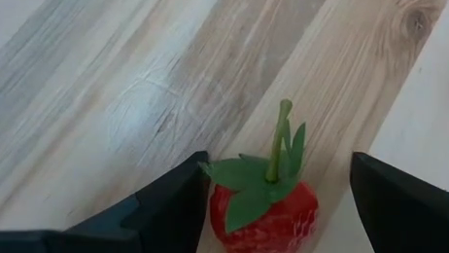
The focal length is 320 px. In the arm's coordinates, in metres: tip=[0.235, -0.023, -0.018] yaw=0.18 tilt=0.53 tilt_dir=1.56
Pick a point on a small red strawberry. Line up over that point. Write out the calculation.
Small red strawberry: at (262, 202)
Spot straight below the gripper: (277, 168)
Offset right in the picture ≈ -0.008 m
Offset up in the picture ≈ -0.011 m
Picture right, in the arm's axes = (cos(yaw), sin(yaw)) = (cos(0.18), sin(0.18)) = (0.984, 0.179)
Picture up, in the arm's axes = (-sin(yaw), cos(yaw)) = (-0.179, 0.984)
Move = offset right · picture right + offset up · picture up = -0.008 · (0.984, 0.179) + (-0.011) · (-0.179, 0.984) = (-0.006, -0.012) m
New position = tip + move = (0.235, -0.023) + (-0.006, -0.012) = (0.229, -0.035) m
Length of the move = √((-0.006)² + (-0.012)²) = 0.013 m
Already lined up (within 0.02 m)? 0.013 < 0.02, so yes
